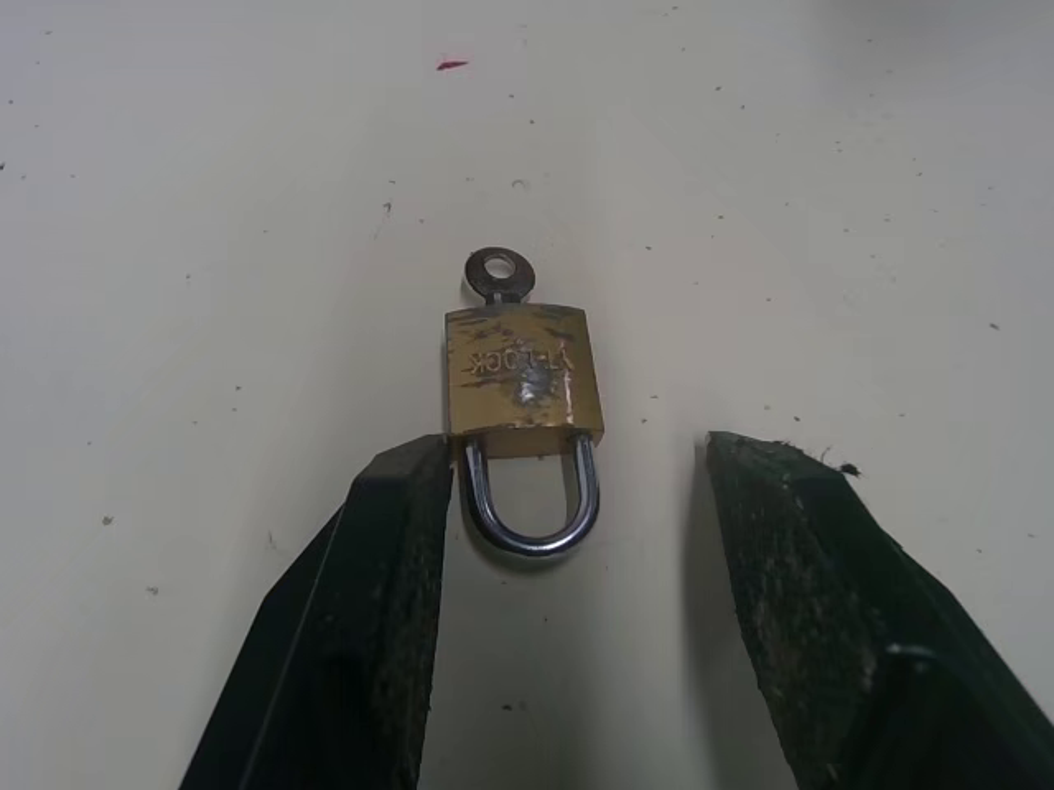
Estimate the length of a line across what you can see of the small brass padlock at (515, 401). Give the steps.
True size ≈ 2.3 cm
Opposite edges: (449, 404), (599, 398)
Size in the image = √((599 - 449)² + (404 - 398)²) = 150 px
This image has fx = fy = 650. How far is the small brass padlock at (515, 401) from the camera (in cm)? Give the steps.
Depth = focal length × true size / size in the image = 650 × 2.3 / 150 = 10.0 cm
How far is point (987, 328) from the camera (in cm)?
12.1
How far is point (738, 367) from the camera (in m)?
0.115
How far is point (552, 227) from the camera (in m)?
0.130
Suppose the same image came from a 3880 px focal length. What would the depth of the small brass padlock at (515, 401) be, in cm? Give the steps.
Depth = focal length × true size / size in the image = 3880 × 2.3 / 150 = 59.5 cm
